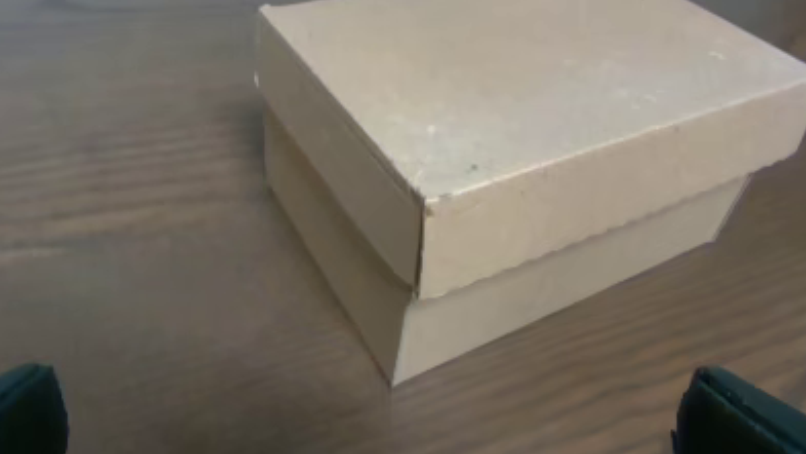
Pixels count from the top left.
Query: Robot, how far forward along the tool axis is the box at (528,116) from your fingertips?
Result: Looks like 6 inches.
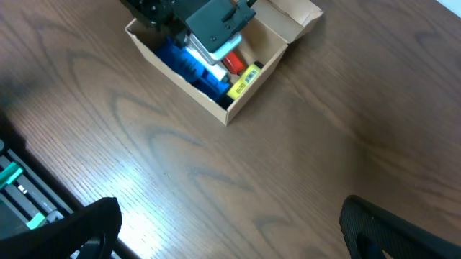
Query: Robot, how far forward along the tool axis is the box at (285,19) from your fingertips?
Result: Looks like 15 inches.
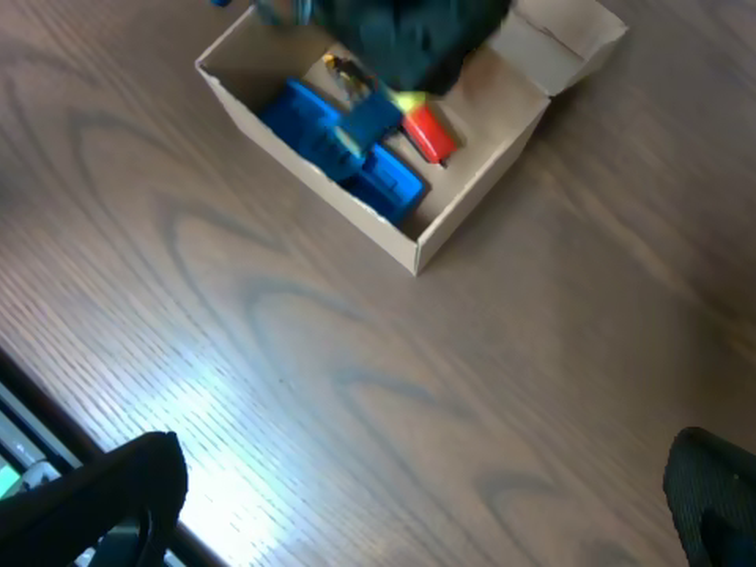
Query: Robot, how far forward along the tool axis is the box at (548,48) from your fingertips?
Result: Looks like 16 inches.
